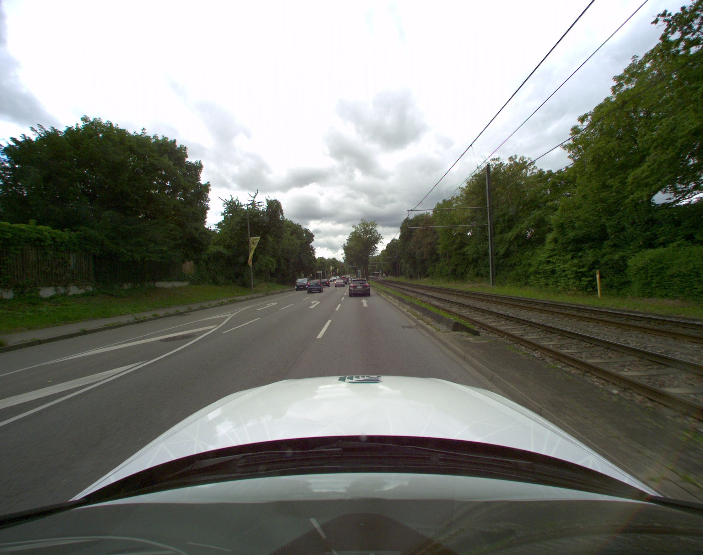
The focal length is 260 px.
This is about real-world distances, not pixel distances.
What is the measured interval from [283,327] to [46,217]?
1620cm

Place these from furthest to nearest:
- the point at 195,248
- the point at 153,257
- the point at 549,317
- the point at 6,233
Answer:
the point at 195,248
the point at 153,257
the point at 6,233
the point at 549,317

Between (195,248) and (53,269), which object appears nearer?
(53,269)

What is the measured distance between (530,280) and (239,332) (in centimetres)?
2044

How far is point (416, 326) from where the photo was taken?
8.19 m

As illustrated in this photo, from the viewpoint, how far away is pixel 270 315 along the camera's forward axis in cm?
1134

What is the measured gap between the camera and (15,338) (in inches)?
308

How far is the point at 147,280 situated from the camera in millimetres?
20230

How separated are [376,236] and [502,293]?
49.3m

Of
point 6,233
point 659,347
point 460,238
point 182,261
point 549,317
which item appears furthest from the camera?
point 460,238

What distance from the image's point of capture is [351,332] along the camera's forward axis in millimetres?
7329

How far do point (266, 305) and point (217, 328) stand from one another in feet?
26.6

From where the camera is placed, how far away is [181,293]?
21.9 metres

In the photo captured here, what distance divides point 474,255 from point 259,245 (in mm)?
25019

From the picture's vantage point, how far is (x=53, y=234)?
12.9 m

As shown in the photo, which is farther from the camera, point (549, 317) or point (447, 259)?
point (447, 259)

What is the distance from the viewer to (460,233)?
3357 centimetres

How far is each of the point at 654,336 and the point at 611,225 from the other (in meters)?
10.1

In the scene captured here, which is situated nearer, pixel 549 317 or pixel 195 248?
pixel 549 317

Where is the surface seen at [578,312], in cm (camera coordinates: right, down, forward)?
(872, 143, 1030)

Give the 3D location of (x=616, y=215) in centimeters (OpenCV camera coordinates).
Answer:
(1359, -311, 1375)

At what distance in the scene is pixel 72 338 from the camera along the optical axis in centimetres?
892

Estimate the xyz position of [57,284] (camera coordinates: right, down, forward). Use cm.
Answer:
(-1496, 44, 1316)
